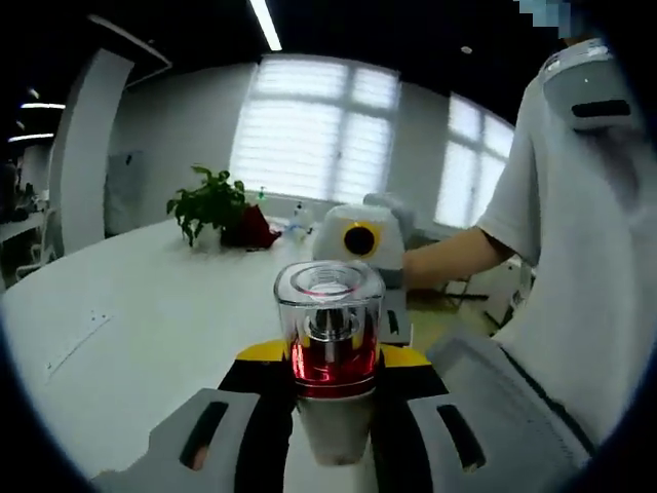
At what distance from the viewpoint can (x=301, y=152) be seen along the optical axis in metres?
2.26

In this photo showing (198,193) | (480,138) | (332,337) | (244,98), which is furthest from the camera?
(480,138)

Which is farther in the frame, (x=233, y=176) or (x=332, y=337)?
(x=233, y=176)

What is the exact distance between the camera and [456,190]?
7.871ft

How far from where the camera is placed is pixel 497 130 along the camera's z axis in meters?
2.17

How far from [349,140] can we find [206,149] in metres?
1.70

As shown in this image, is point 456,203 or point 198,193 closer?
point 198,193

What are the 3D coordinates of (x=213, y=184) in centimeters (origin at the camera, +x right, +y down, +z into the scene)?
(-50.9, -26.4, 79.7)

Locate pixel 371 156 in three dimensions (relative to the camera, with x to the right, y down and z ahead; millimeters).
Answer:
(428, -1022, 2306)

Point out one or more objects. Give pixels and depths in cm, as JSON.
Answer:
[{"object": "potted plant", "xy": [209, 205], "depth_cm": 76.0}]

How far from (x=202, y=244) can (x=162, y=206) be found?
7.277 feet

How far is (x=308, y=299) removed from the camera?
2.98 inches

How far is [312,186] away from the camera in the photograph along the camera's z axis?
7.771 ft

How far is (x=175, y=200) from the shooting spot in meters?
0.74

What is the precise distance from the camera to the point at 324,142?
88.22 inches

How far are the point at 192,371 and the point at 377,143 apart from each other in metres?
2.55

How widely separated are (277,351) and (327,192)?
7.853ft

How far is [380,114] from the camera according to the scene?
85.49 inches
